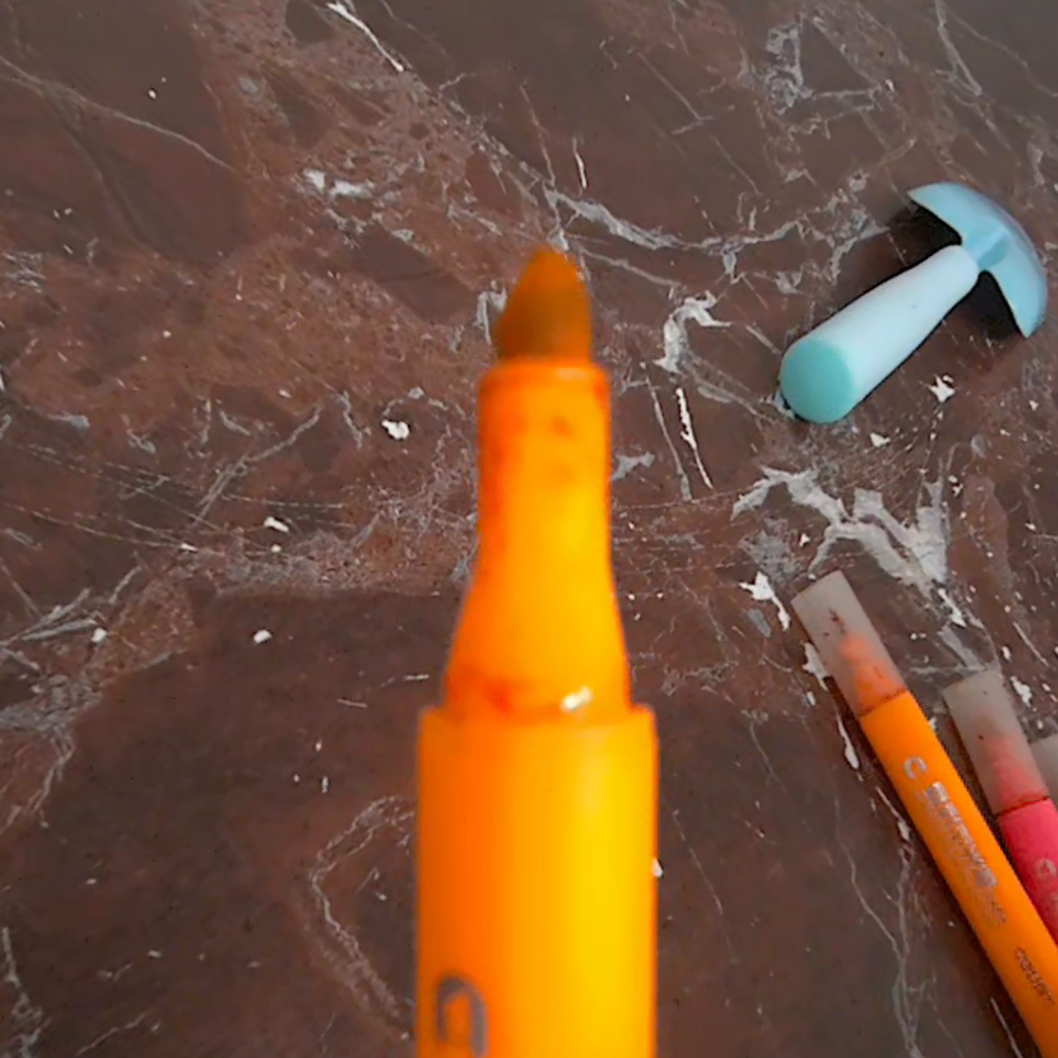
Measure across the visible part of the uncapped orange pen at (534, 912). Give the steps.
True span ≈ 1.4 cm
Edge pixels: (418, 912), (657, 914)
Span in pixels = √((657 − 418)² + (914 − 912)²) = 239 px
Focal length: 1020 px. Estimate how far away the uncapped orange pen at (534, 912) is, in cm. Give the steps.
Distance from the camera = focal length × true span ÷ span in pixels = 1020 × 1.4 ÷ 239 = 6.0 cm
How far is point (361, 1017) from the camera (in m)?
0.188
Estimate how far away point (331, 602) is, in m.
0.220
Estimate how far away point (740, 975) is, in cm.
22.9
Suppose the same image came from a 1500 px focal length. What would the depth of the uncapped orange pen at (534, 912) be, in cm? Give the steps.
Distance from the camera = focal length × true span ÷ span in pixels = 1500 × 1.4 ÷ 239 = 8.8 cm
